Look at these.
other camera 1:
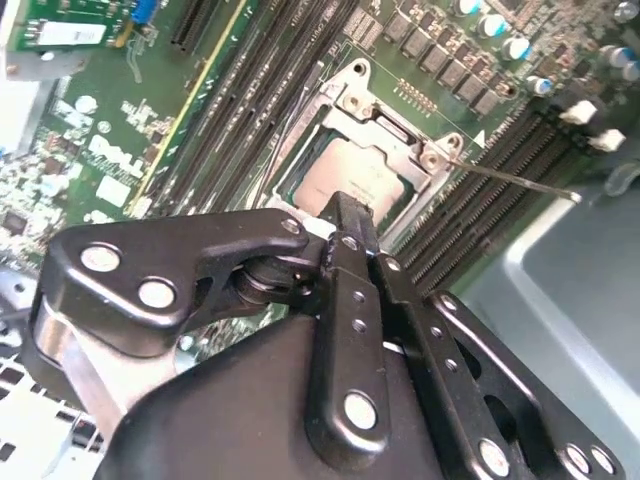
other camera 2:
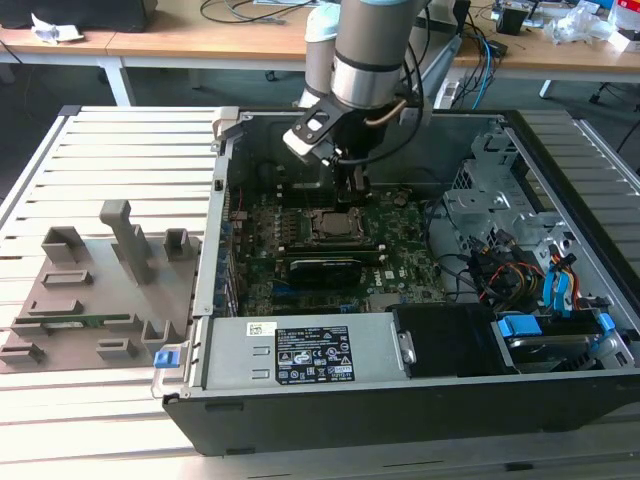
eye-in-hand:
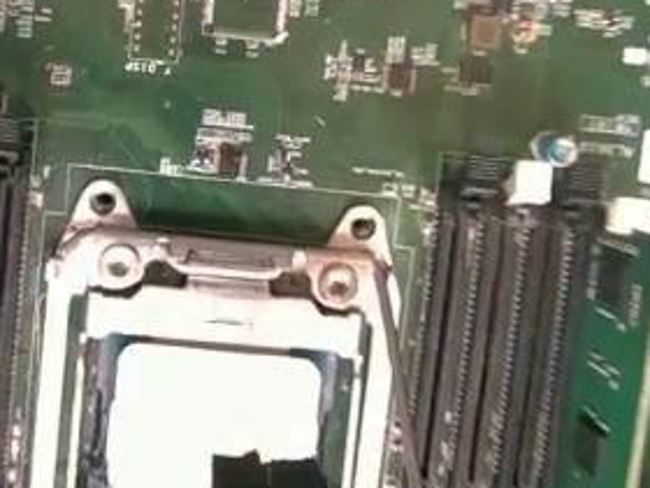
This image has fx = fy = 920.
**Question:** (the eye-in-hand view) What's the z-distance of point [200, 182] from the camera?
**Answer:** 19.9 cm

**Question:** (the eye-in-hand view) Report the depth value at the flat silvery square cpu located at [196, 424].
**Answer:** 20.0 cm

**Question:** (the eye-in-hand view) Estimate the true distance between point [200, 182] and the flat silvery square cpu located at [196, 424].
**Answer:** 5.2 cm

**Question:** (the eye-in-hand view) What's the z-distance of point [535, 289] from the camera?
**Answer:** 21.0 cm

